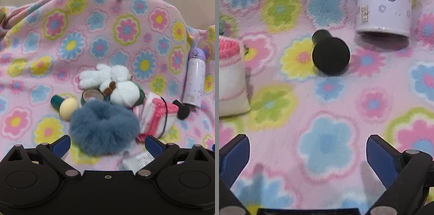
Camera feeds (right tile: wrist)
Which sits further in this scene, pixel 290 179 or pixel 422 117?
pixel 422 117

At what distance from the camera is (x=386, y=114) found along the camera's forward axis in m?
0.22

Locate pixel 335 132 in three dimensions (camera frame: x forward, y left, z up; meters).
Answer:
(0.213, -0.007, -0.021)

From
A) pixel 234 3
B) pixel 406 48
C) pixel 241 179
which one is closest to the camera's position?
pixel 241 179

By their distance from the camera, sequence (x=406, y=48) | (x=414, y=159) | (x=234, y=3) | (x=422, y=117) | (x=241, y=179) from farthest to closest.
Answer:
(x=234, y=3)
(x=406, y=48)
(x=422, y=117)
(x=241, y=179)
(x=414, y=159)

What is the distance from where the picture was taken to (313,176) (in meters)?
0.19

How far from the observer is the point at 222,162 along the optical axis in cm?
9.8

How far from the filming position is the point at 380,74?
25.2 cm

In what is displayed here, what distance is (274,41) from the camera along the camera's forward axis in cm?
29.9

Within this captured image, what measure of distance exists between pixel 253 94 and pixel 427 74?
0.572 feet

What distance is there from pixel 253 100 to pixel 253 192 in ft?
0.31

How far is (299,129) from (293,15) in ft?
0.52

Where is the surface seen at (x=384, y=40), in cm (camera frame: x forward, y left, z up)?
(28.4, -6.7, 7.6)

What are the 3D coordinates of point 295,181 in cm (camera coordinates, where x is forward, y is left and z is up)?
(18.5, 2.2, -5.5)

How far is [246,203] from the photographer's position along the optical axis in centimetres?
17.2

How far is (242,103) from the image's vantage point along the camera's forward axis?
221 millimetres

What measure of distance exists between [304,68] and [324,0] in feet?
0.31

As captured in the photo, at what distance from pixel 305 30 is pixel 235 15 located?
96 mm

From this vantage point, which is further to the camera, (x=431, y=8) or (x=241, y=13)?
(x=241, y=13)

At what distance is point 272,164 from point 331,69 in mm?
113

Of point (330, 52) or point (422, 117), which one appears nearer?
point (422, 117)

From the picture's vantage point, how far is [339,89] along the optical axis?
245 millimetres

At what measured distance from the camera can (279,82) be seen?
0.846ft
